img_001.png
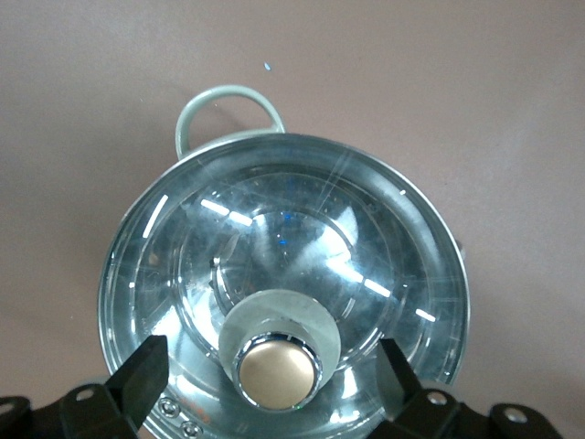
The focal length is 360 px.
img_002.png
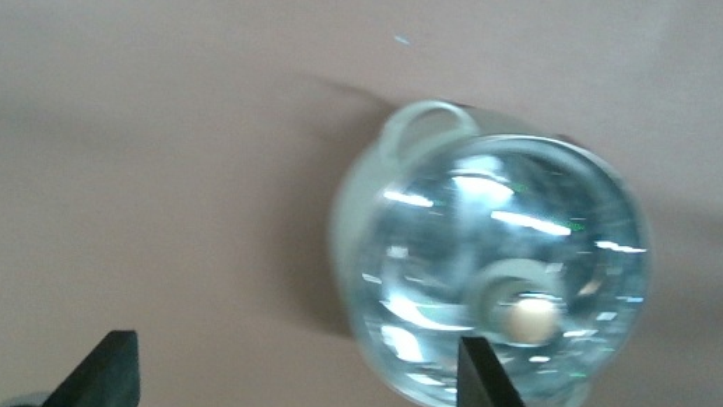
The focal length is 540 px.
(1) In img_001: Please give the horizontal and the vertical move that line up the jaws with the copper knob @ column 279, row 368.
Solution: 0.2 centimetres right, 1.3 centimetres down
